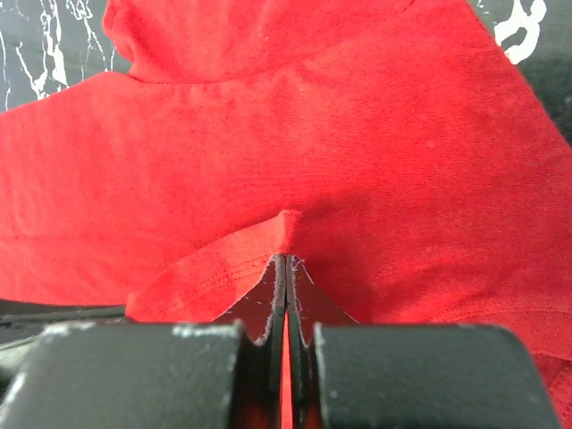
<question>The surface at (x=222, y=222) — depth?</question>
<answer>22.6 cm</answer>
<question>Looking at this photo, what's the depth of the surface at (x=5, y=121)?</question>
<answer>34.0 cm</answer>
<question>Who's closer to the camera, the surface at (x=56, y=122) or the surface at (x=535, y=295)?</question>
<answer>the surface at (x=535, y=295)</answer>
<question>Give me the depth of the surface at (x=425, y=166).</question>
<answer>16.3 cm</answer>
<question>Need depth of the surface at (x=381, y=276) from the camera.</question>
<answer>18.0 cm</answer>
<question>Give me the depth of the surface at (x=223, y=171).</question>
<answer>21.9 cm</answer>
